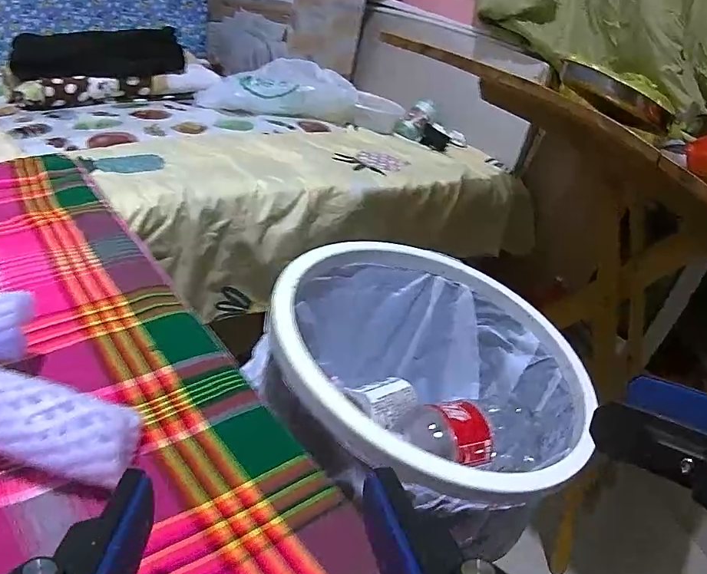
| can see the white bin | yes |
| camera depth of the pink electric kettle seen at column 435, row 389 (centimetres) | pink electric kettle not visible |
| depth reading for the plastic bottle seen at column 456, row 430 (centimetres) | 27.2 |
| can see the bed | yes |
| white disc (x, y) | white disc not visible |
